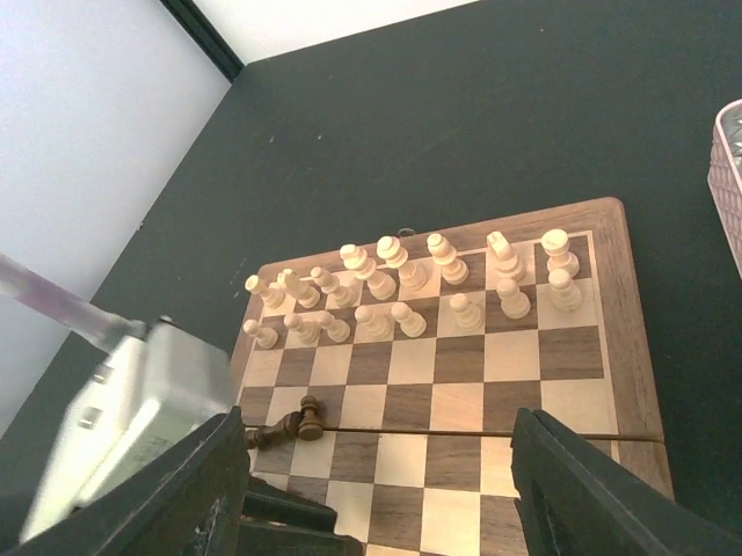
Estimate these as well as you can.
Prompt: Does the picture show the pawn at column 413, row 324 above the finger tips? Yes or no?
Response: Yes

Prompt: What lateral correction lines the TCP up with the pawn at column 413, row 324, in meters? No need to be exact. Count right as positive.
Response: 0.02

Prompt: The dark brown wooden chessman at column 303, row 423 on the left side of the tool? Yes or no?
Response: Yes

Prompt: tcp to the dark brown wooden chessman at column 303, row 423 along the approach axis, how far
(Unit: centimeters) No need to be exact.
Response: 14

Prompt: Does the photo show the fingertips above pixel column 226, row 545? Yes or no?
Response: Yes

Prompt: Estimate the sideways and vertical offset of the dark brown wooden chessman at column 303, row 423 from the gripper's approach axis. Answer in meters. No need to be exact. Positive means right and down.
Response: (-0.04, 0.13)

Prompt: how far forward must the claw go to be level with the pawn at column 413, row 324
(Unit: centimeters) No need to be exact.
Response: 17

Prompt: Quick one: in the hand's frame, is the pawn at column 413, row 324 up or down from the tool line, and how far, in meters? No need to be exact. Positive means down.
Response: 0.08

